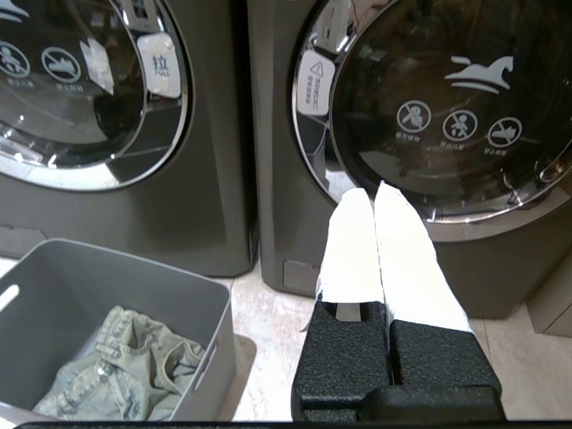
Q1. What's the label seen at (318, 67)'s width? Tell me briefly.
A1. Close to 2.0 in.

Q2. hey which is further back, the laundry basket or the label seen at (318, 67)
Tell me briefly.
A2. The laundry basket.

Q3. wondering how long the label seen at (318, 67) is
Tell me briefly.
A3. Looks like 3.7 in.

